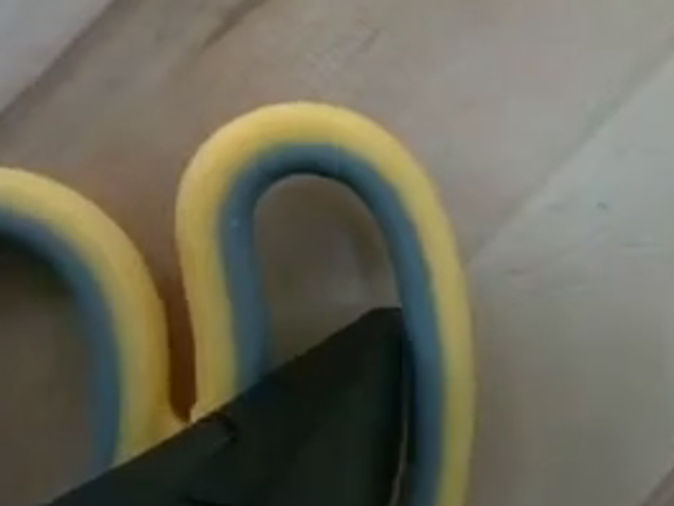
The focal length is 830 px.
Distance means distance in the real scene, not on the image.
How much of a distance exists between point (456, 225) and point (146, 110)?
3.8 centimetres

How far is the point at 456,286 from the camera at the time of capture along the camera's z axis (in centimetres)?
8.8

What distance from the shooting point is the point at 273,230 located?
0.314 feet

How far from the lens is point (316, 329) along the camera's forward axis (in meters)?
0.097

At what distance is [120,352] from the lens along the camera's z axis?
0.087 m

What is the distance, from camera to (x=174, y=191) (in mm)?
97

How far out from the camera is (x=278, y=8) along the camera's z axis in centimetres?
9.8

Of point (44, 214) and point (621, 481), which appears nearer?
point (44, 214)

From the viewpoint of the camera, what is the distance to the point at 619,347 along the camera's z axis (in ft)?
0.346

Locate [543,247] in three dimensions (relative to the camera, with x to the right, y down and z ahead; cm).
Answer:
(2.6, -0.1, 10.3)

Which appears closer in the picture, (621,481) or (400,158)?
(400,158)

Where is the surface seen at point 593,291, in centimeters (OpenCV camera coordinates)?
(3.4, 0.5, 10.5)

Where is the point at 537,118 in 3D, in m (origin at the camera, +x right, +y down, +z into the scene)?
(0.026, -0.017, 0.103)

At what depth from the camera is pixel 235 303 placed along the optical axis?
8.7 centimetres

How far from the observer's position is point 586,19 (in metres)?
0.103

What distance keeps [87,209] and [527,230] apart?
0.051 metres

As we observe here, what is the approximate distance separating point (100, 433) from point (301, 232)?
0.093 feet

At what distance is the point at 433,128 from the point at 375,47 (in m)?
0.012

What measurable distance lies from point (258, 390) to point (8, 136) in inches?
1.54
